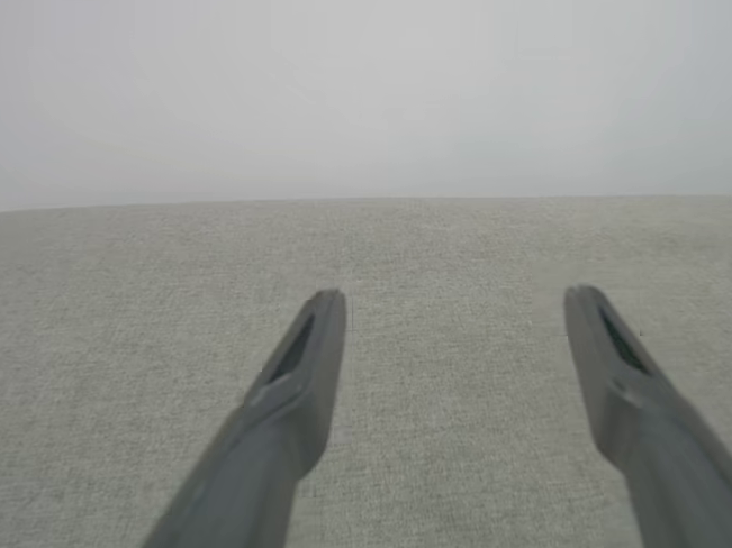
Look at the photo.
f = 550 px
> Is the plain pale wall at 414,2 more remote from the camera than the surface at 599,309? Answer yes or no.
yes
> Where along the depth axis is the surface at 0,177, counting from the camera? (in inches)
22.8 in
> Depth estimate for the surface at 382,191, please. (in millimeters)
606 mm
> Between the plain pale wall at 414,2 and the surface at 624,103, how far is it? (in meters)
0.253 m
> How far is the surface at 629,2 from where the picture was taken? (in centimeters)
49.6 cm
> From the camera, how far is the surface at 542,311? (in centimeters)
28.4 cm
